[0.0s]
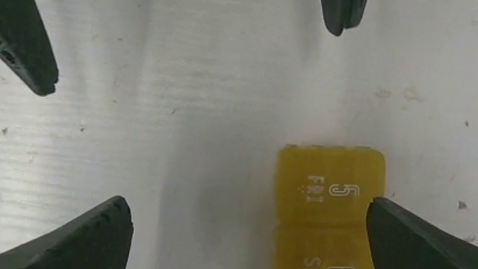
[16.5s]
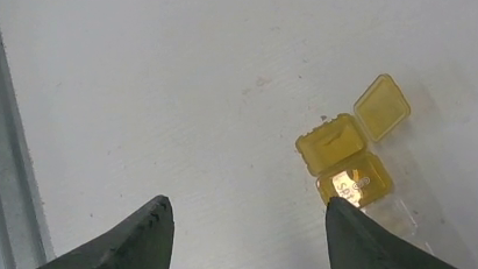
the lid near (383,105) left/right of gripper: Right
